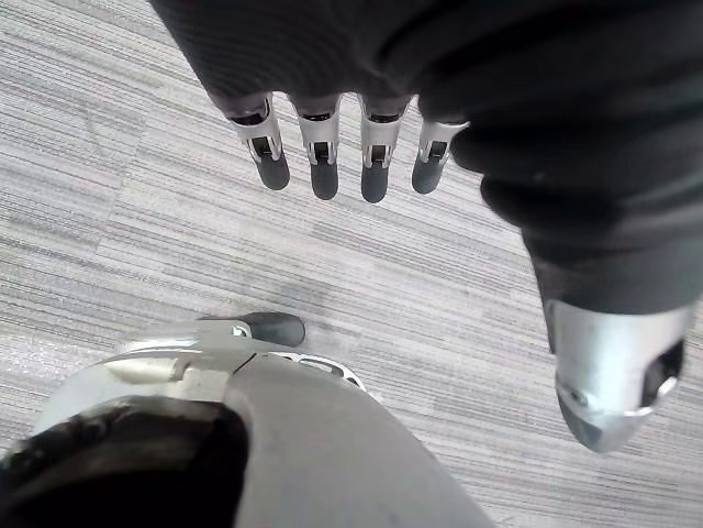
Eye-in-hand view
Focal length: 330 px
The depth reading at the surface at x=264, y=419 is 4 inches.
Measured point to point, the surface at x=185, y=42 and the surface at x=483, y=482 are 31 inches apart.
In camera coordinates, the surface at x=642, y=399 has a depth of 3 inches.
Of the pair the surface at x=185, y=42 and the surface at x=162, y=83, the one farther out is the surface at x=162, y=83.
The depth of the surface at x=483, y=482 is 26 inches.
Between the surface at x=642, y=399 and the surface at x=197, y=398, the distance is 5 inches.
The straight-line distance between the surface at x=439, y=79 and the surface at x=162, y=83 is 26 inches.
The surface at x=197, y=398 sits 5 inches from the camera.
